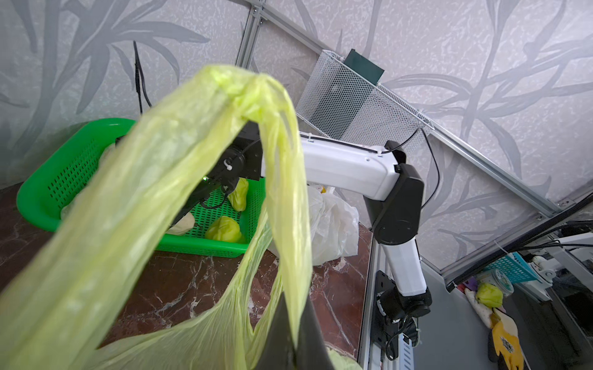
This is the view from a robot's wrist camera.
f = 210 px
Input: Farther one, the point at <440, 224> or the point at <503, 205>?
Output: point at <440, 224>
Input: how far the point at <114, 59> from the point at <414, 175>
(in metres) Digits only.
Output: 0.59
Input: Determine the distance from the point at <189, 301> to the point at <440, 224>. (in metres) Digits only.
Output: 0.79
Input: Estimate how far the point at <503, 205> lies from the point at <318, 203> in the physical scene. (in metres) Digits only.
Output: 0.61
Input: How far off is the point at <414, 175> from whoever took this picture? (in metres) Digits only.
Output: 0.27
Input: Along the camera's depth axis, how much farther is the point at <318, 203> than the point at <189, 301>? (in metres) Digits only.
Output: 0.10
